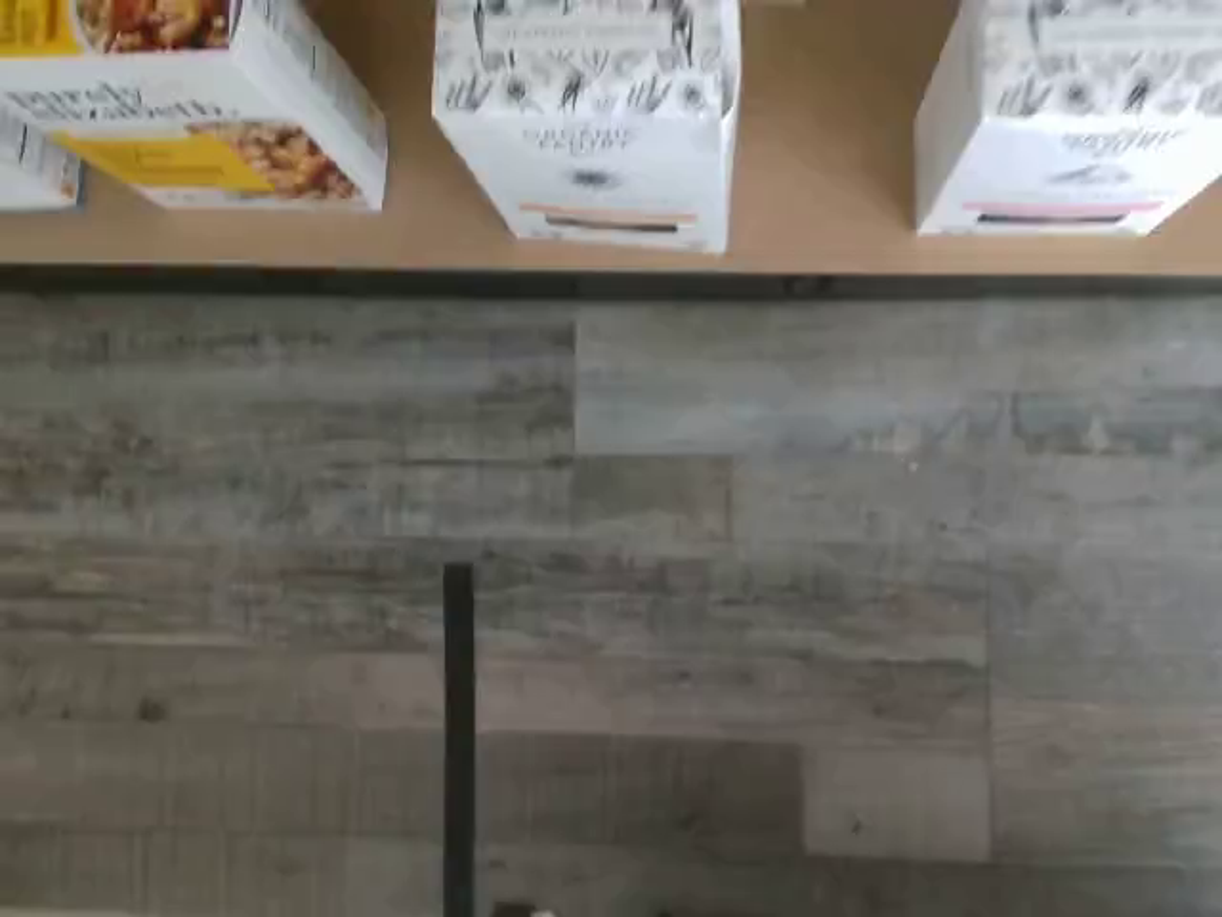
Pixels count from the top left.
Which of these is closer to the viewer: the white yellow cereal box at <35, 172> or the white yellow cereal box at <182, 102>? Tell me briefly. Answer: It looks like the white yellow cereal box at <182, 102> is nearer.
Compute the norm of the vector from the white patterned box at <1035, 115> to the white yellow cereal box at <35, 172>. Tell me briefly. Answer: I get 513 mm.
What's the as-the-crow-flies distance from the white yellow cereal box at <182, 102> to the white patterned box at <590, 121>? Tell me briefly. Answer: About 183 mm apart.
